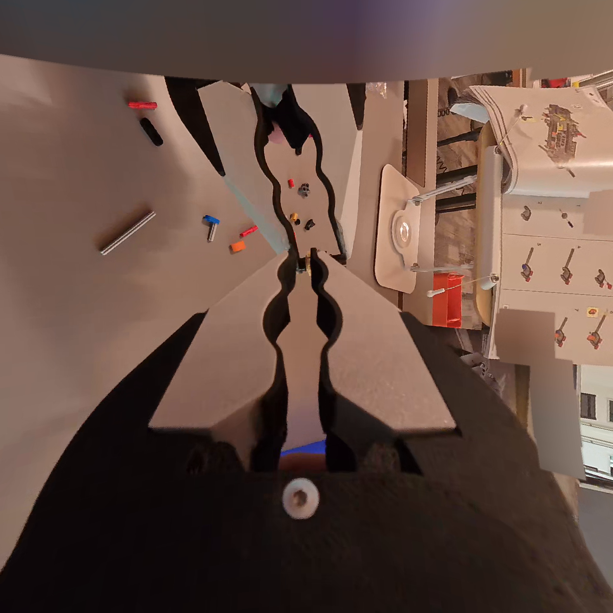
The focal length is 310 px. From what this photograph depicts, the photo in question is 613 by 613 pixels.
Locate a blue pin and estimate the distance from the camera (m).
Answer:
(211, 222), 0.306 m

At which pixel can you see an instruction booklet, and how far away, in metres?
(560, 261), 0.461 metres

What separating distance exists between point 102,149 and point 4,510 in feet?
0.86

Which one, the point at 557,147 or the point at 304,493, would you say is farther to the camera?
the point at 557,147

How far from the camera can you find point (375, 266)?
53.9cm

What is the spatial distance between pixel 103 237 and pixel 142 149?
0.276ft

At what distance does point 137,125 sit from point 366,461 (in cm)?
30.8

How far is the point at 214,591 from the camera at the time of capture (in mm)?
43

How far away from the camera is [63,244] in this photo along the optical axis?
0.739 feet

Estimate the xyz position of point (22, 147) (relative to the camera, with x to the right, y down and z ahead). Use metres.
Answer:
(-0.194, -0.110, 0.203)

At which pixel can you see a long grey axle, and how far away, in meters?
(128, 232), 0.252 meters

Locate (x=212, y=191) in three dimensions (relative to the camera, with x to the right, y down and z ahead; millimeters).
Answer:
(-96, -119, 310)

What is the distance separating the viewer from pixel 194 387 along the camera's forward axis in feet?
0.24

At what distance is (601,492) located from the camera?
61.3 cm

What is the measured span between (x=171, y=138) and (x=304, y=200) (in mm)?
180

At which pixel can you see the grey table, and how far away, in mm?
(32, 313), 216 mm

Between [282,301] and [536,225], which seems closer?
[282,301]

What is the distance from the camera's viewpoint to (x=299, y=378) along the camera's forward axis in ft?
1.38

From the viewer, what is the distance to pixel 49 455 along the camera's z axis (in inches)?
9.10

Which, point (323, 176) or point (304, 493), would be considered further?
point (323, 176)

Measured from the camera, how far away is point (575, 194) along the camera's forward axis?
0.44 m
